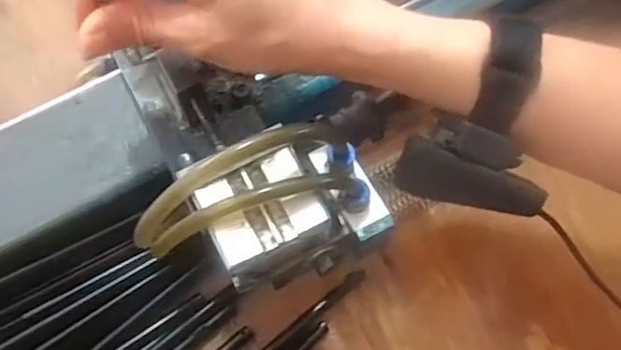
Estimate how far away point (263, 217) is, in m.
0.264
